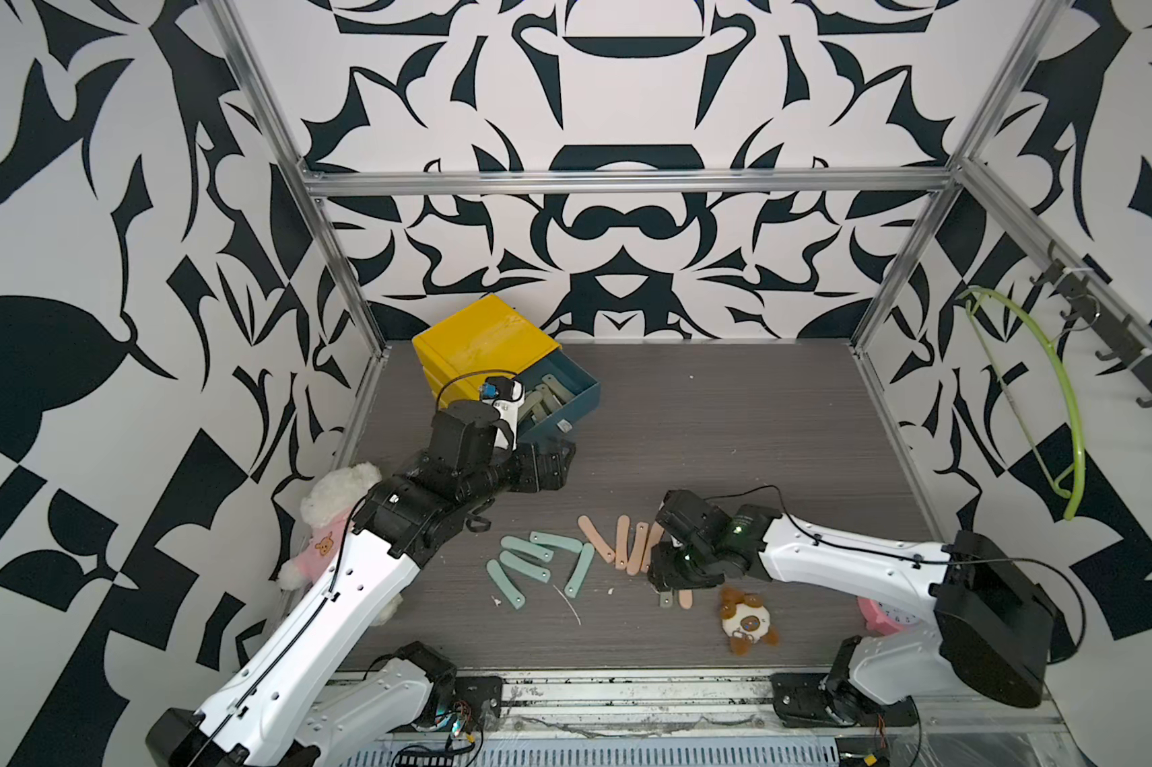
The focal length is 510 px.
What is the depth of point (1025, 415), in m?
0.787
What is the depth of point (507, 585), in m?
0.862
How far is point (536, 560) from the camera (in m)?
0.892
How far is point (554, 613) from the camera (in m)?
0.849
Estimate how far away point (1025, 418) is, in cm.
78.4
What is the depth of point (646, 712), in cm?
75.0
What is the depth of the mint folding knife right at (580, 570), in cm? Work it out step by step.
Edges: (568, 597), (591, 543)
Actual span ≈ 9.7 cm
Apparent span = √((591 - 568)² + (597 - 543)²) = 59 px
Depth = focal length · actual span / apparent span = 510 · 9.7 / 59 = 83.8 cm
